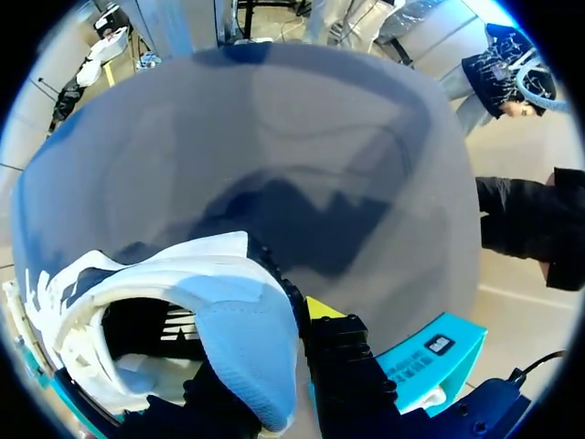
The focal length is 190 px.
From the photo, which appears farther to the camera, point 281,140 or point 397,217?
point 397,217

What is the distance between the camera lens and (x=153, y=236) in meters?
0.216

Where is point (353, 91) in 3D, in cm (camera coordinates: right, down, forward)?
(11.3, -24.1, 27.8)

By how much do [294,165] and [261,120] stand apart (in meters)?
0.083

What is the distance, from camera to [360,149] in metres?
0.277

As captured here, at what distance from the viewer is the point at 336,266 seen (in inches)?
10.51

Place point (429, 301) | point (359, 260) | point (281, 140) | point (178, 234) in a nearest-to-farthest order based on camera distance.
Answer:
point (178, 234) < point (281, 140) < point (359, 260) < point (429, 301)

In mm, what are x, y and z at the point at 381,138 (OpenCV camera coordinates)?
(157, -148, 287)

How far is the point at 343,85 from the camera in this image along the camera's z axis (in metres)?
0.274

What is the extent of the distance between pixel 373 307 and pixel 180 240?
1.024ft

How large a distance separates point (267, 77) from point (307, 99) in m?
0.078

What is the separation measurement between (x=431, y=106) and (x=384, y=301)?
1.582ft

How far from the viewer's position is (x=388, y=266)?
28.6cm

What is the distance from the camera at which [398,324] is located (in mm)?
295

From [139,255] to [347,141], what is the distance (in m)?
0.356

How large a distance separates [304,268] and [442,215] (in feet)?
1.054

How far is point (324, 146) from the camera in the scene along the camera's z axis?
0.869 feet

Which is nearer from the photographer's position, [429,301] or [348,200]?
[348,200]

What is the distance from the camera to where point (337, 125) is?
0.885ft

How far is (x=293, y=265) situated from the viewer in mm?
255

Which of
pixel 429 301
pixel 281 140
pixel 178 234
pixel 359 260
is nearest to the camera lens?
pixel 178 234

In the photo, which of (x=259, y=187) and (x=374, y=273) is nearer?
(x=259, y=187)

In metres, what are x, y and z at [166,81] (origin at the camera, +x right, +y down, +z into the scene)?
(-0.214, -0.245, 0.212)
